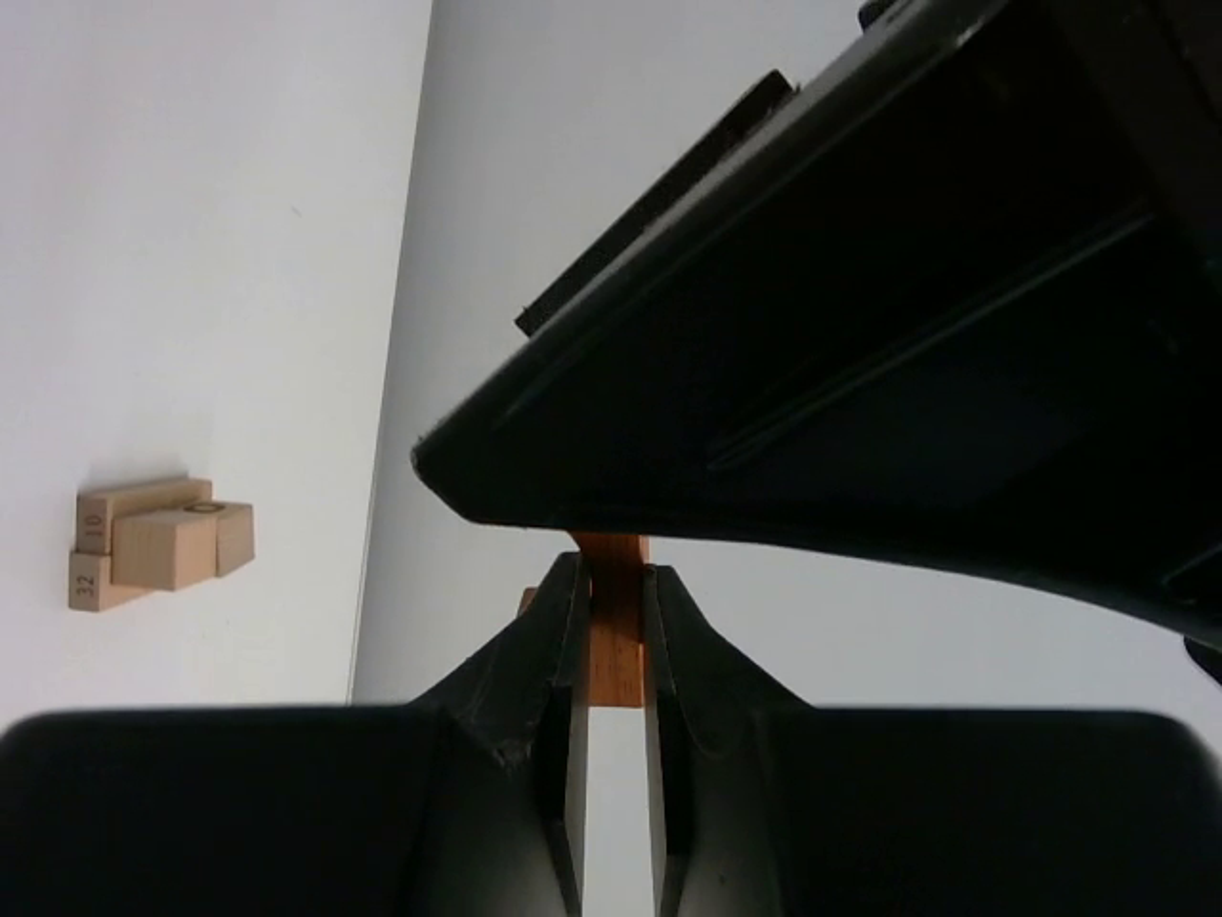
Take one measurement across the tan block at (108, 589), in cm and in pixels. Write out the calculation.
Real span ~ 2.3 cm
Opposite edges: (108, 556), (108, 608)
Apparent span = 608 - 556 = 52 px
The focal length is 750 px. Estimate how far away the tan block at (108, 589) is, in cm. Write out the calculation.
Depth = focal length * real span / apparent span = 750 * 2.3 / 52 = 33.2 cm
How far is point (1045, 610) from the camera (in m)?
0.682
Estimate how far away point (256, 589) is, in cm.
47.1
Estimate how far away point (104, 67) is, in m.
0.311
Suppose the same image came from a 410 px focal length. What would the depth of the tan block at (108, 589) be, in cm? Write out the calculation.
Depth = focal length * real span / apparent span = 410 * 2.3 / 52 = 18.1 cm
